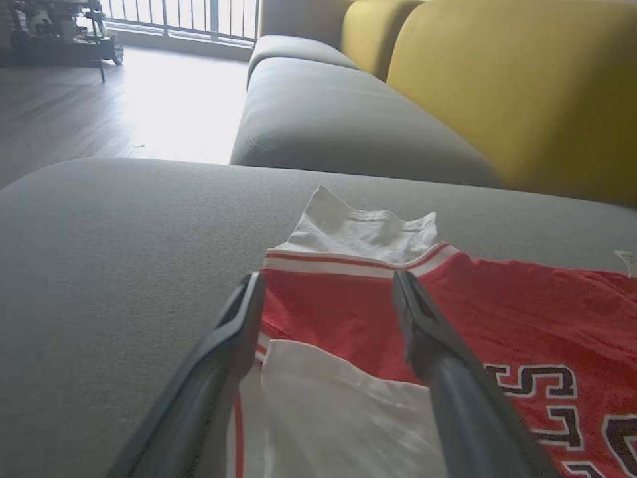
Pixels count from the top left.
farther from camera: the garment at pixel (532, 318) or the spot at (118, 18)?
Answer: the spot at (118, 18)
